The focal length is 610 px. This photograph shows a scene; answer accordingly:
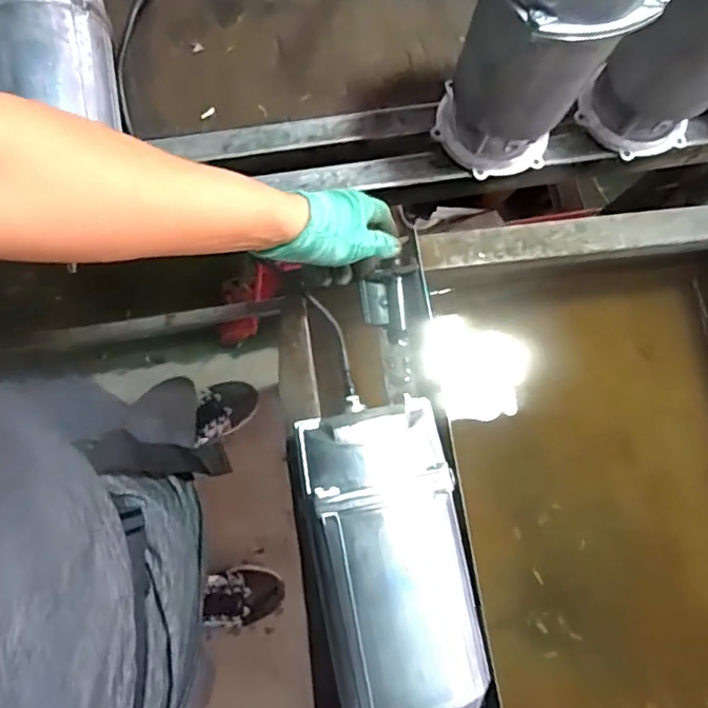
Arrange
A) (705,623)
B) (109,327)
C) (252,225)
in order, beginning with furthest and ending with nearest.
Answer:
(109,327) → (705,623) → (252,225)

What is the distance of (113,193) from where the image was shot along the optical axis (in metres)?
0.381

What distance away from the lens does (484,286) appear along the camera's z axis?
2.536ft

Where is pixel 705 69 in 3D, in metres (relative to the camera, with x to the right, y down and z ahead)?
(0.324, -0.264, 0.555)

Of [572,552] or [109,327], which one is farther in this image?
[109,327]

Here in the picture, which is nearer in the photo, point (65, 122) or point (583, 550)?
point (65, 122)

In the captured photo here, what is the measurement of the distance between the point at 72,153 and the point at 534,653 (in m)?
0.744

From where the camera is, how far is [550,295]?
0.823m

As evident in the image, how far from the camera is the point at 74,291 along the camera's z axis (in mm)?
1393

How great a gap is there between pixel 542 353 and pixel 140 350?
3.161 ft

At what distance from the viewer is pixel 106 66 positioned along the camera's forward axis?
2.006ft

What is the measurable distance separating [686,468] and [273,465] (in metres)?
0.878

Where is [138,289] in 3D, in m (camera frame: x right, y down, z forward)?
(-0.505, -0.155, 1.409)

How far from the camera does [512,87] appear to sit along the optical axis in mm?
532

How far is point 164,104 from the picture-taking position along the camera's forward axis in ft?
2.177

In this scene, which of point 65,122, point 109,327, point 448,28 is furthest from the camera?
point 109,327

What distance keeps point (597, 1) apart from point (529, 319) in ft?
1.491

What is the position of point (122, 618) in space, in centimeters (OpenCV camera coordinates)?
(-13.3, 15.0, 35.9)

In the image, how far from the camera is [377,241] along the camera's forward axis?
556 millimetres

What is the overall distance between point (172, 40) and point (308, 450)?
0.502 m

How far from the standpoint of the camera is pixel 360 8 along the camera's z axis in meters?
0.704

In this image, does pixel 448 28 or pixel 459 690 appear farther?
pixel 448 28

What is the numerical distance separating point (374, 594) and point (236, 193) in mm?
317
